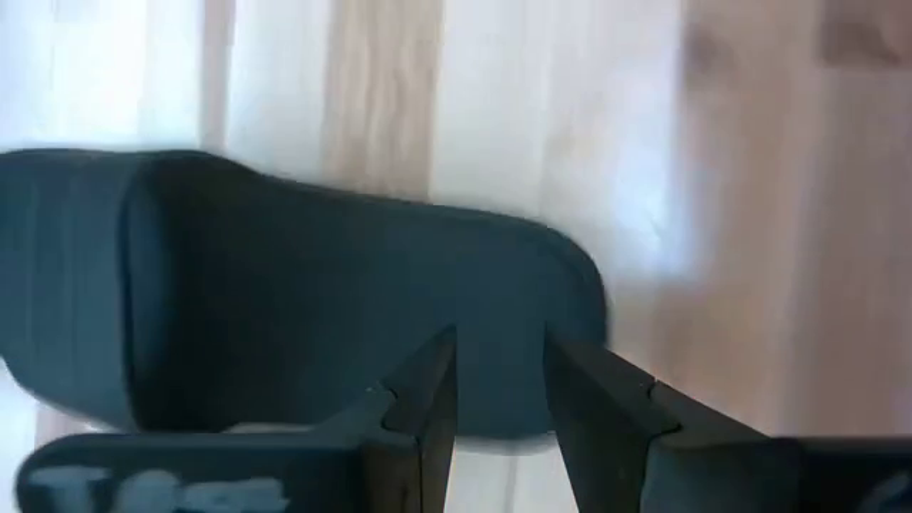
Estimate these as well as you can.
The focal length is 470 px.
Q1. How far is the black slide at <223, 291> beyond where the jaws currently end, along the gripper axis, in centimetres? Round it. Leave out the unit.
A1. 4

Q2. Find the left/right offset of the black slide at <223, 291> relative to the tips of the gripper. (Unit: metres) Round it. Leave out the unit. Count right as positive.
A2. -0.09

